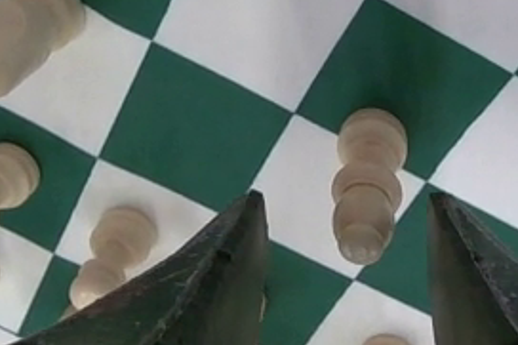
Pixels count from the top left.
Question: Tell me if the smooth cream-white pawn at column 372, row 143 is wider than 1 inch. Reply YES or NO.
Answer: NO

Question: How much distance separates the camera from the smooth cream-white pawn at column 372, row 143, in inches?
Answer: 6.6

